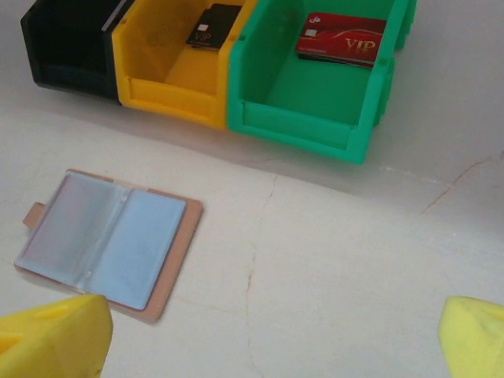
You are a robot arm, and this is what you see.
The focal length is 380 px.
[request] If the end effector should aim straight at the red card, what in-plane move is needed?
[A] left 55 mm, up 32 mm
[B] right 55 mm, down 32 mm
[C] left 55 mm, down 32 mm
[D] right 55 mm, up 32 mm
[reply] [D]
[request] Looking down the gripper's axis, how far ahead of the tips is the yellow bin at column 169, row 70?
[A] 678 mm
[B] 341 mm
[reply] [B]
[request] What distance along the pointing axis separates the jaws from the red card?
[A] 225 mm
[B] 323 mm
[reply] [B]
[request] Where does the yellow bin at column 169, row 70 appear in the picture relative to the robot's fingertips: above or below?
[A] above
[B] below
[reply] [A]
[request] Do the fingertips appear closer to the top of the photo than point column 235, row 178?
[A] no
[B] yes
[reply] [A]
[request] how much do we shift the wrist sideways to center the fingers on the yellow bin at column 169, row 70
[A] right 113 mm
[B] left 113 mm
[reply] [B]
